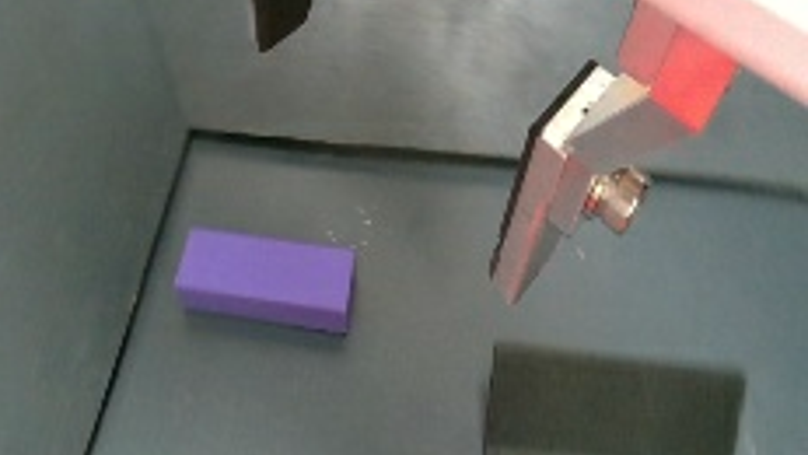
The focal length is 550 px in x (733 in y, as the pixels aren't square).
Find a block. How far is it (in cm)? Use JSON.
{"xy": [225, 274], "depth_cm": 31.4}
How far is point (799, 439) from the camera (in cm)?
28.2
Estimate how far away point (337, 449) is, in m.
0.286
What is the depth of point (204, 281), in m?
0.312
